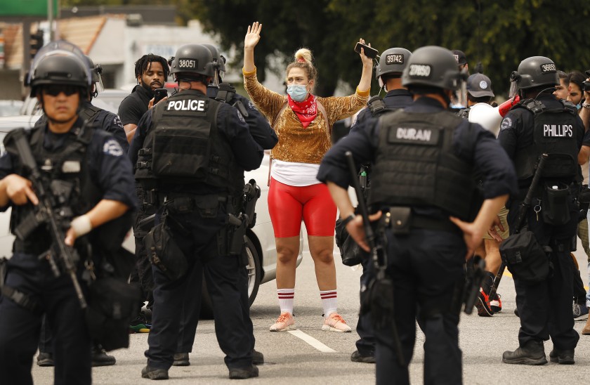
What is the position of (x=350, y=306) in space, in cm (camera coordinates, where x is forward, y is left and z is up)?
(2089, -52, -106)

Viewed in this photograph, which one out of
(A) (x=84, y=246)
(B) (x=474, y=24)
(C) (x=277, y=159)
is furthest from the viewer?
(B) (x=474, y=24)

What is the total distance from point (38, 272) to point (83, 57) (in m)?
1.43

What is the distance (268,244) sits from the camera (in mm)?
19781

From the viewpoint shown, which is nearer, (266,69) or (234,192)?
(234,192)

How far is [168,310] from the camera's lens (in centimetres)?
1455

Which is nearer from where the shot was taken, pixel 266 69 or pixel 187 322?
pixel 187 322

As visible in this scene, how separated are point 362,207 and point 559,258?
4736 millimetres

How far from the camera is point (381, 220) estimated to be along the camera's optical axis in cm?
1127

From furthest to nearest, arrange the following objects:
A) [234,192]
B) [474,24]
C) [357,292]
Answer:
[474,24], [357,292], [234,192]

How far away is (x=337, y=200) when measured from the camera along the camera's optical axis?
1163 cm

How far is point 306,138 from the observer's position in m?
17.9

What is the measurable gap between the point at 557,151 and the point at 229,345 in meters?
2.80

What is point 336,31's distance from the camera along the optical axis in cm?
6825

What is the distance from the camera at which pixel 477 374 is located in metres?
15.1

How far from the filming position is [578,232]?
21469 millimetres

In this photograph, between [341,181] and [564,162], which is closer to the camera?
[341,181]

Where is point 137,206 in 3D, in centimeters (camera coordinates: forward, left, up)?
(1141, 80, -7)

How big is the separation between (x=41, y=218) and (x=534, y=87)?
592 cm

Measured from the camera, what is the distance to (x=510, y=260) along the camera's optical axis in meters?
15.4

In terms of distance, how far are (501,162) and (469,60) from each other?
45.4 metres

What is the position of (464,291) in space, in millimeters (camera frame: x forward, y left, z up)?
(11172, -843, -494)

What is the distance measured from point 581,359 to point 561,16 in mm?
39973
